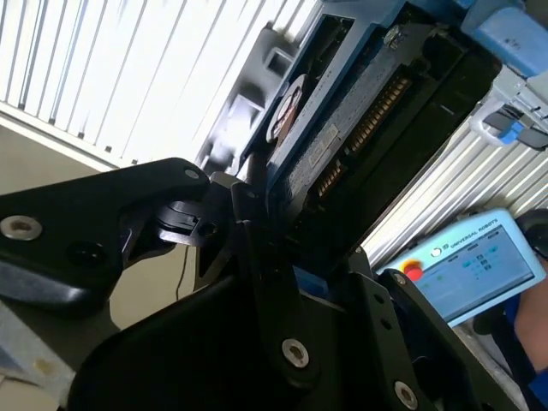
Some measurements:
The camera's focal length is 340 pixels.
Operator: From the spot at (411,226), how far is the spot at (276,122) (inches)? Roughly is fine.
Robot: 19
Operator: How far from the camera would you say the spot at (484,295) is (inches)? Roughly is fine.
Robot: 24
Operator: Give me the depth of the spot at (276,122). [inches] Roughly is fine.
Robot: 7
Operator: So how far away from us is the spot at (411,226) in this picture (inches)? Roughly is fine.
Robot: 23
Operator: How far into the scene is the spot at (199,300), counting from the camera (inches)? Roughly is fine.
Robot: 3
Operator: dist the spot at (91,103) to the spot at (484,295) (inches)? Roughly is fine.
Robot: 29
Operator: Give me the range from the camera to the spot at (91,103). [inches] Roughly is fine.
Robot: 18
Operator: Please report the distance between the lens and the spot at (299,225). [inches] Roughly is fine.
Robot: 4
